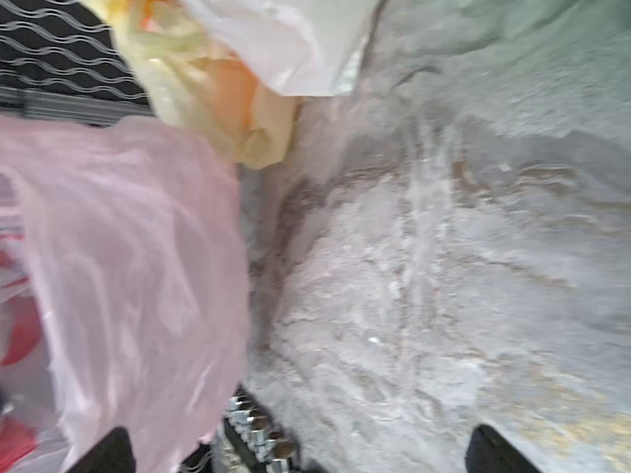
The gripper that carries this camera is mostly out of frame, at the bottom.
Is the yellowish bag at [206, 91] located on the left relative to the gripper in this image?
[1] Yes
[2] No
1
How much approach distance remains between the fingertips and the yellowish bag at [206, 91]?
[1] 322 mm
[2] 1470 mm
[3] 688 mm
1
